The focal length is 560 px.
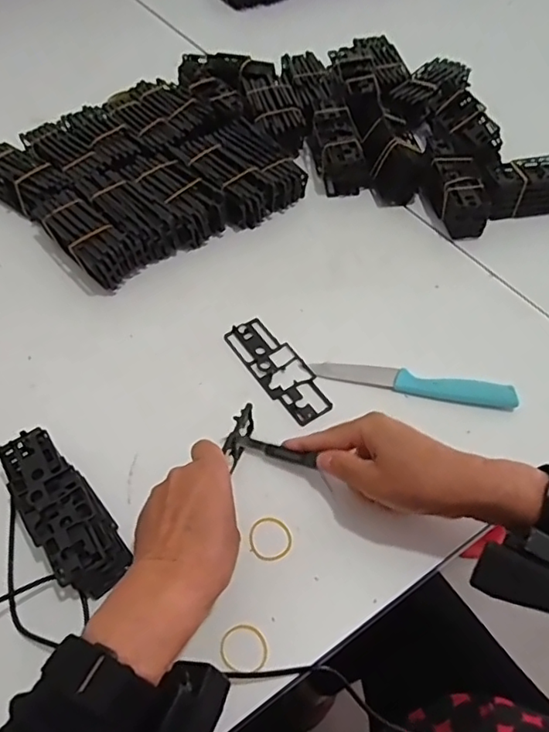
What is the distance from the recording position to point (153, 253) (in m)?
0.58

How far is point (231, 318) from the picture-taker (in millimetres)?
543

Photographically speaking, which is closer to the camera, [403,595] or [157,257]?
[403,595]

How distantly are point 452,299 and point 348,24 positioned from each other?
759 millimetres

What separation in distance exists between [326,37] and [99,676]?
3.574 ft

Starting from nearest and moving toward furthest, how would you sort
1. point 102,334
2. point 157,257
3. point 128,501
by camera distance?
point 128,501 → point 102,334 → point 157,257

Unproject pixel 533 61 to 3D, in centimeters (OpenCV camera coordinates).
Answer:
(61.0, -71.5, 131.5)

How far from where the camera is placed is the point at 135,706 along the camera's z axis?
0.931 feet

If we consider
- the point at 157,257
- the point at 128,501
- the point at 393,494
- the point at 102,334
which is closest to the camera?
the point at 393,494

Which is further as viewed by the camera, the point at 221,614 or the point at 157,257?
the point at 157,257

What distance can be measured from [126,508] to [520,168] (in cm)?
53.4

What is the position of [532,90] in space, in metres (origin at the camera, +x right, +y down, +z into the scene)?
(0.617, -0.658, 1.340)

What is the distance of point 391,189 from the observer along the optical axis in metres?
0.63

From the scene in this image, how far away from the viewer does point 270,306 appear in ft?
1.81

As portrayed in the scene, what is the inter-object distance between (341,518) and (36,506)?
0.22 metres

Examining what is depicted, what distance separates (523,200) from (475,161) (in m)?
0.07

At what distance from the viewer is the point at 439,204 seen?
61.9 centimetres

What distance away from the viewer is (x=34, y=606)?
391 millimetres

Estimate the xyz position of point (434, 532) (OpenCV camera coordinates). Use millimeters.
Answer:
(119, 123, 413)

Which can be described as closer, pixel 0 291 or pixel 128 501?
pixel 128 501

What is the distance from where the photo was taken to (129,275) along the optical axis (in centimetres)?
58.1

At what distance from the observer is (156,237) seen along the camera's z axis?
56.2 cm

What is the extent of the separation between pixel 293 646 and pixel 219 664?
0.05 m
